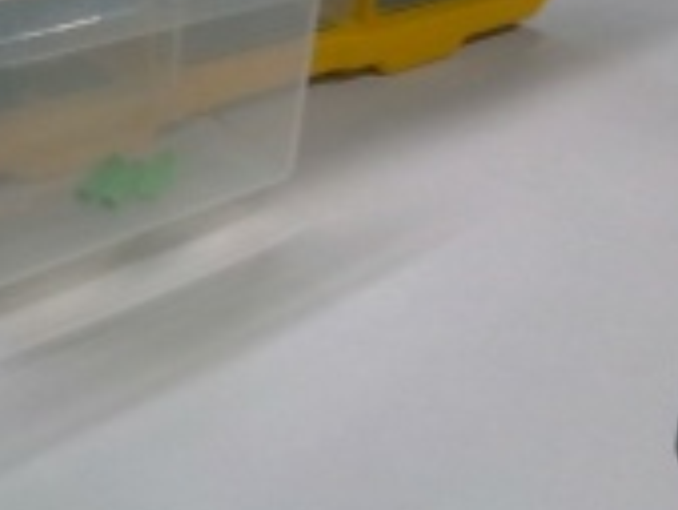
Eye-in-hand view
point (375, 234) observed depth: 11.9 inches.
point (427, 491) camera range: 8.3 inches.
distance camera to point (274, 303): 10.3 inches.
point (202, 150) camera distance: 9.6 inches.
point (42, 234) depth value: 8.5 inches.
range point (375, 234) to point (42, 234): 4.8 inches.
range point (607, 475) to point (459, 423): 1.4 inches.
